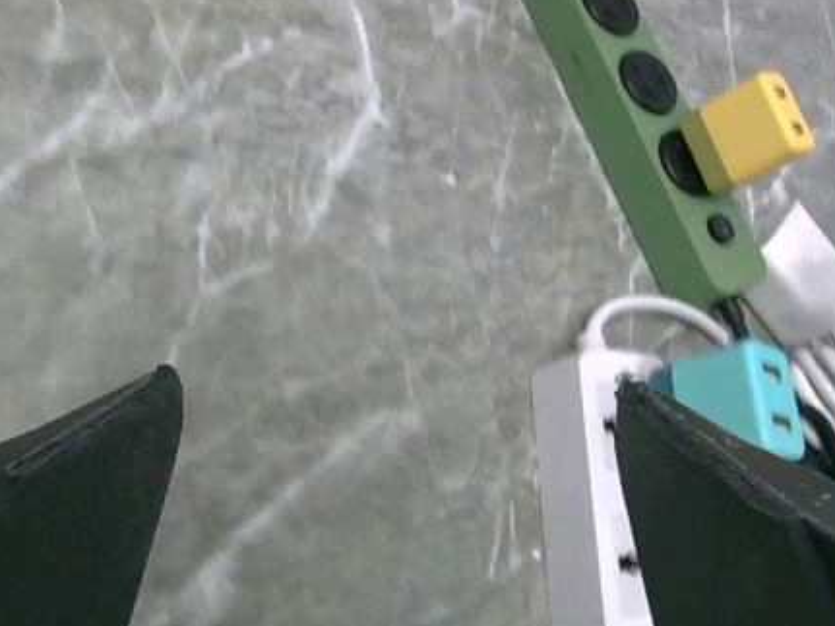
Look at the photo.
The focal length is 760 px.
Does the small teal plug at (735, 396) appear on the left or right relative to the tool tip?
Right.
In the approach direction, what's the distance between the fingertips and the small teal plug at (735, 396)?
Around 5.9 centimeters.
